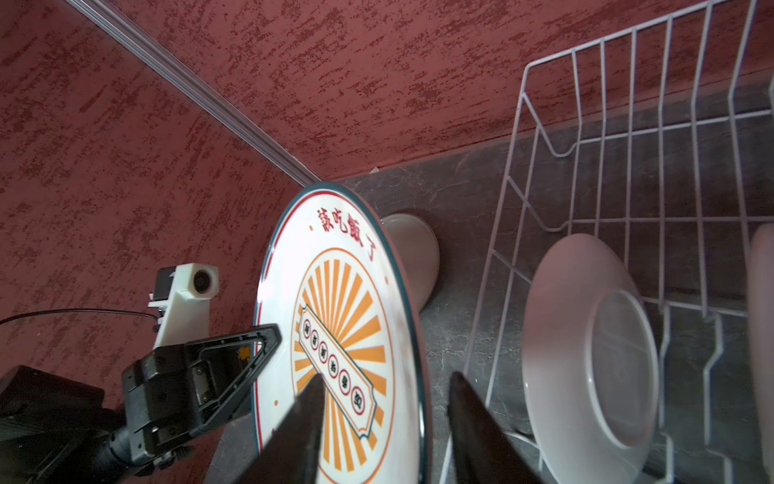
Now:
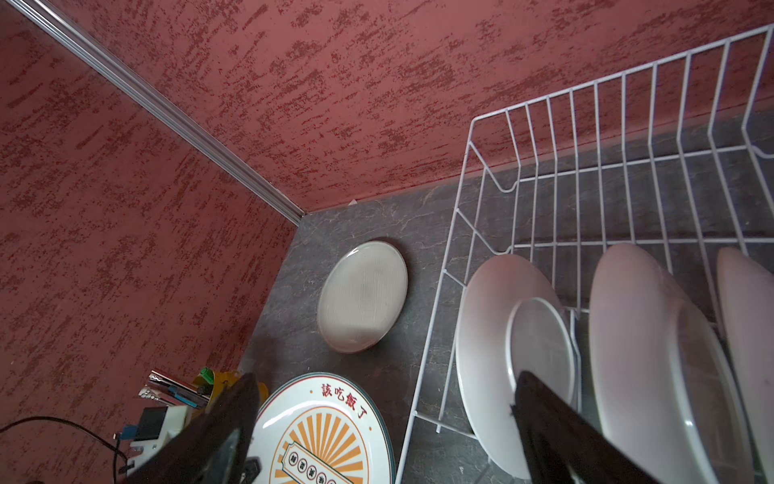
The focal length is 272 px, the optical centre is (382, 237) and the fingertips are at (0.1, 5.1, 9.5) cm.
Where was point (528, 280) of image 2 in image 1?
[608, 266]
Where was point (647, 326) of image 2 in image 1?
out of view
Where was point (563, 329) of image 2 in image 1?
[646, 326]
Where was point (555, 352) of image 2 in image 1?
[636, 355]
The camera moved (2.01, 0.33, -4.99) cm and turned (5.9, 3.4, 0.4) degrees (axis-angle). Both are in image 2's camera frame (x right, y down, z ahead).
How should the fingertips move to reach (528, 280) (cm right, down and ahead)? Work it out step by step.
Match in image 1: (608, 266)
Lens distortion: small
With the camera's turn undone = (608, 266) rotated by (-5.9, -3.4, -0.4) degrees = (585, 291)
Shift in x = 585 − 528 = 57 px
Pixels from centre = 585 − 382 = 203 px
Depth = (focal length × move right − pixels from centre × move ahead) ÷ shift = (272 × 2.01 − 203 × (-4.99)) ÷ 57 = (546.72 − (-1012.97)) ÷ 57 = 1559.69 ÷ 57 = 27.4 cm
Right of the camera ≈ 14.7 cm
Down from the camera ≈ 4.1 cm
From the fingertips = (right, down, depth) − fingertips = (14.7, 4.1, 27.4) − (0.1, 5.1, 9.5) = (14.6, -1.0, 17.9) cm
If I closed now, would that point be between the fingertips? no
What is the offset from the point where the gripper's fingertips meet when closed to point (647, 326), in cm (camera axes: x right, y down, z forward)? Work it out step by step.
Match in image 1: out of view, so can't triangulate
Estimated depth ≈ 16.2 cm
Right of the camera ≈ 15.8 cm
Down from the camera ≈ 5.0 cm
From the fingertips = (right, down, depth) − fingertips = (15.8, 5.0, 16.2) − (0.1, 5.1, 9.5) = (15.7, -0.1, 6.7) cm
If I closed now, would that point be between the fingertips? no
